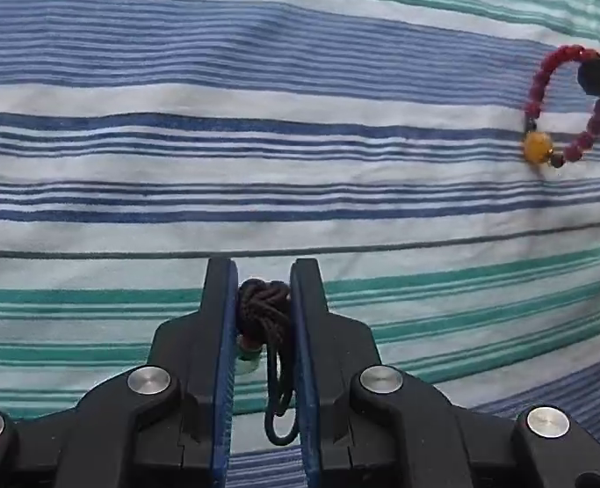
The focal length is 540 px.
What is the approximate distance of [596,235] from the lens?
0.915 ft

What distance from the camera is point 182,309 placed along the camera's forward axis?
7.68 inches

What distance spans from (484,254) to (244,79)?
138 mm

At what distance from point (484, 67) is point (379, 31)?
68 millimetres

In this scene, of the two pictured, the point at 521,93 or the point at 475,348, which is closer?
the point at 475,348

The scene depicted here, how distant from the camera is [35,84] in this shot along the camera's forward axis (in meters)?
0.195

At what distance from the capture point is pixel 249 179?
0.218 metres

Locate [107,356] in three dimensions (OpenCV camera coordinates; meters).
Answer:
(-0.067, 0.042, 0.181)

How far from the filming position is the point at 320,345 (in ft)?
0.311

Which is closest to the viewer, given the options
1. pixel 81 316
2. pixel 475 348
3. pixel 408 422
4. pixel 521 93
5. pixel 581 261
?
pixel 408 422

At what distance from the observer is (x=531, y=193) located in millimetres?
269

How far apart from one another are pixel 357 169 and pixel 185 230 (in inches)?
3.21

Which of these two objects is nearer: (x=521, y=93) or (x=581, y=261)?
(x=581, y=261)

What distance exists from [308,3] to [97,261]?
16.6 centimetres

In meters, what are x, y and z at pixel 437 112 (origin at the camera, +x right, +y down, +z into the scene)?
(0.070, -0.064, 0.263)

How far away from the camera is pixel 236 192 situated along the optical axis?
21.5cm

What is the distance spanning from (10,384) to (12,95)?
4.49 inches

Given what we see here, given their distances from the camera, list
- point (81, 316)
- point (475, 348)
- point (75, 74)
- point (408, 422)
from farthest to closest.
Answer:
point (475, 348)
point (75, 74)
point (81, 316)
point (408, 422)

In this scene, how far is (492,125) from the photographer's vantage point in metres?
0.272

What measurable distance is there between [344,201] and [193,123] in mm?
72

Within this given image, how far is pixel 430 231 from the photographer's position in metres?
0.241

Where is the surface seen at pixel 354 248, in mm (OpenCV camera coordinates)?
(23, 2, 226)
